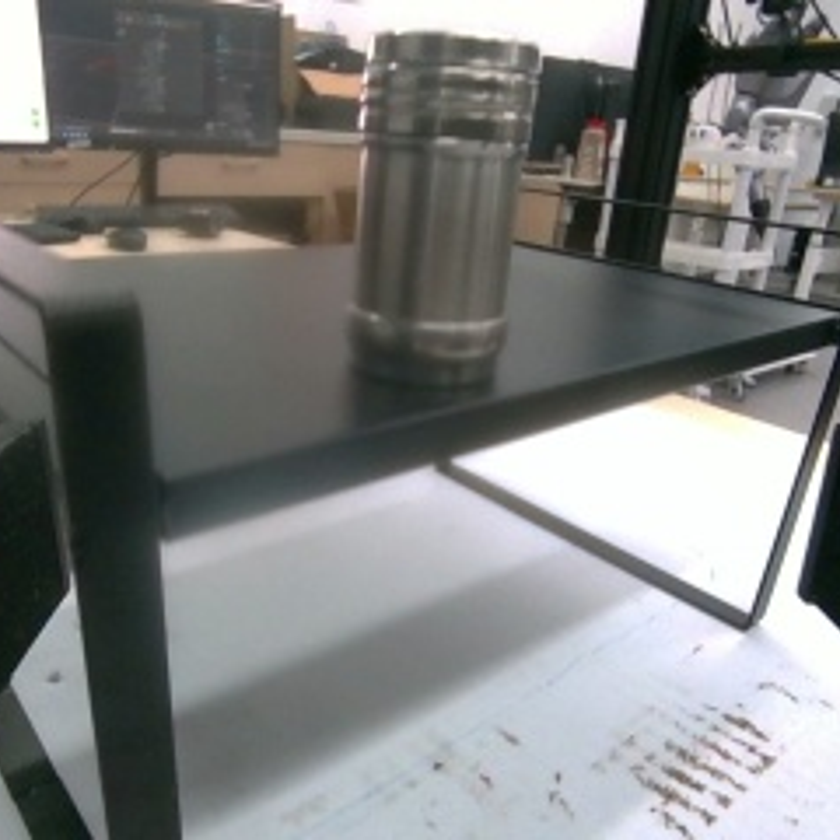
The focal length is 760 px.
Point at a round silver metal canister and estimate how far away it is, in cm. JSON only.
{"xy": [449, 82], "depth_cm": 16.3}
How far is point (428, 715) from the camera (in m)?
0.29
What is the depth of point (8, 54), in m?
1.38
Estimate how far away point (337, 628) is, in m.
0.34
